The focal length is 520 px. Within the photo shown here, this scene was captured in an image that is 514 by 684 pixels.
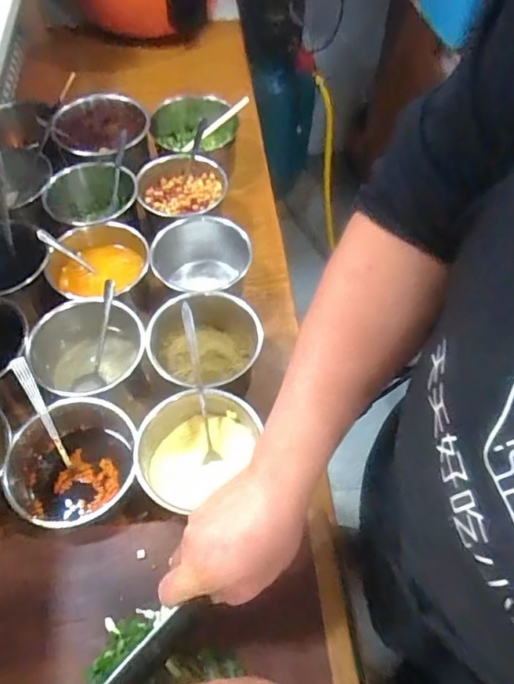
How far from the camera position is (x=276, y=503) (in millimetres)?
400

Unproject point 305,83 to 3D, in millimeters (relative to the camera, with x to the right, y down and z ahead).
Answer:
(143, -770, 1543)

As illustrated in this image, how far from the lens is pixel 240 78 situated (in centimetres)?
113.6

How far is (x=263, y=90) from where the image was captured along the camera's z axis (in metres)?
1.460

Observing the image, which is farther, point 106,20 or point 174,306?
point 106,20

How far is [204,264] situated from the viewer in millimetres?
762

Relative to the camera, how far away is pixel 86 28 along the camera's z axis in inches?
45.36

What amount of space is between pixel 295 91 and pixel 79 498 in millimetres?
1365

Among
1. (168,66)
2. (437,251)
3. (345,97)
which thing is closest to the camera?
(437,251)

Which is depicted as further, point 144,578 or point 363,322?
point 144,578

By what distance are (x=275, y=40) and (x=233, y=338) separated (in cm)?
113.6

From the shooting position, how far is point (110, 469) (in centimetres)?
57.9

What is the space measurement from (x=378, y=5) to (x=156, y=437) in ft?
5.015

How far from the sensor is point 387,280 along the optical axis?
386 millimetres

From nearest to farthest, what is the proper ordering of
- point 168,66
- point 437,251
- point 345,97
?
point 437,251
point 168,66
point 345,97

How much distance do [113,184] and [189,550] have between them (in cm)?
59.2

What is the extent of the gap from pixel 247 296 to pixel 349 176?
1093 mm

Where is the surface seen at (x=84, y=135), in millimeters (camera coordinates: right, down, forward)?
(-284, -339, 853)

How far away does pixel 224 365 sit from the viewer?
25.24 inches

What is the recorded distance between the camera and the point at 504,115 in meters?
0.266

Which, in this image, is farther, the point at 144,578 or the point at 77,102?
the point at 77,102

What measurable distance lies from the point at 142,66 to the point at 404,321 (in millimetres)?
895

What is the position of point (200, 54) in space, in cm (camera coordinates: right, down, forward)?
(-11.7, -60.2, 108.5)
